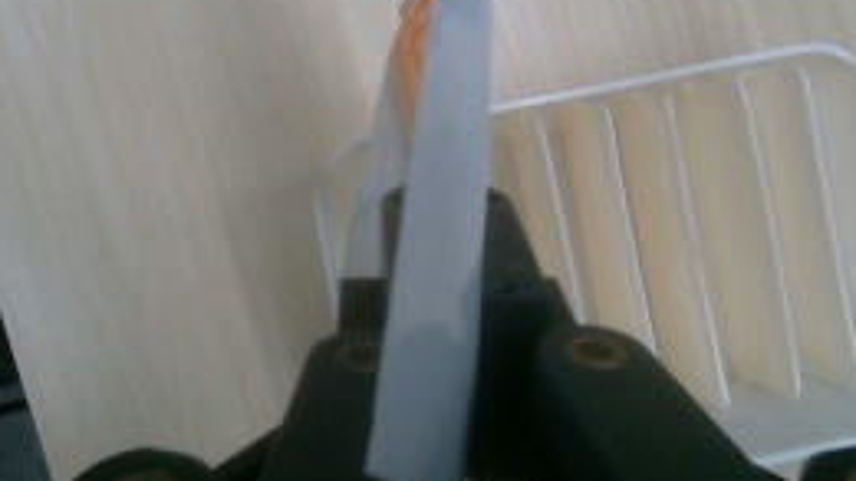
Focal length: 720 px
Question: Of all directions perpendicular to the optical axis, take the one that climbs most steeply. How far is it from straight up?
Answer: roughly 83 degrees

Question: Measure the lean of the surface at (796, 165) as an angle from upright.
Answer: roughly 40 degrees

